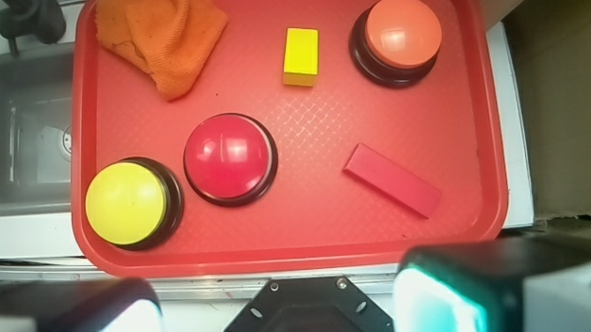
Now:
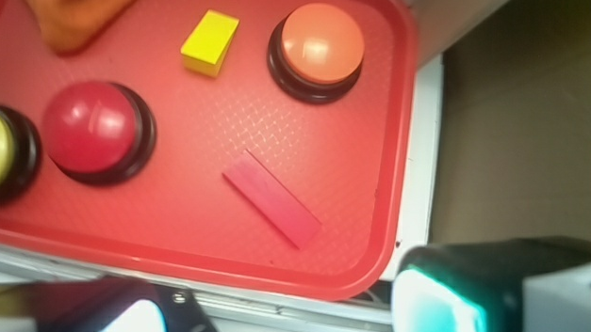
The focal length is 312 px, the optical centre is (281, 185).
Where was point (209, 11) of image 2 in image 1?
[289, 29]
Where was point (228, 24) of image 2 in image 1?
[312, 36]
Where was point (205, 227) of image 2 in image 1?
[339, 219]
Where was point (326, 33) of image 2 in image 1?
[406, 21]
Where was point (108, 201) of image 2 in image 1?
[252, 217]
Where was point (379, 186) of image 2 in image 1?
[479, 146]
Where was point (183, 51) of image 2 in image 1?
[285, 69]
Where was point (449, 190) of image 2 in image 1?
[539, 135]
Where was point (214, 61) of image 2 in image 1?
[315, 72]
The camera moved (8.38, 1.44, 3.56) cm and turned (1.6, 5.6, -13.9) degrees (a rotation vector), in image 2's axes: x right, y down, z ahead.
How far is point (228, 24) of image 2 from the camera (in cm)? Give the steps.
Same point in image 1: (312, 36)
Lens distortion: small
Corrected for the turn = (312, 36) rotated by (-1.6, -5.6, 13.9) degrees = (315, 56)
Shift in x = 315 - 228 = 87 px
Pixels from centre = 315 - 281 = 34 px
Depth = (focal length × move right - pixels from centre × move ahead) / shift = (312 × 8.38 - 34 × 3.56) / 87 = (2614.56 - 121.04) / 87 = 2493.52 / 87 = 28.7 cm
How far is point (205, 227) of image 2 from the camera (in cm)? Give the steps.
Same point in image 1: (339, 219)
Lens distortion: small
Corrected for the turn = (339, 219) rotated by (-1.6, -5.6, 13.9) degrees = (298, 237)
Shift in x = 298 - 205 = 93 px
Pixels from centre = 298 - 281 = 17 px
Depth = (focal length × move right - pixels from centre × move ahead) / shift = (312 × 8.38 - 17 × 3.56) / 93 = (2614.56 - 60.52) / 93 = 2554.04 / 93 = 27.5 cm
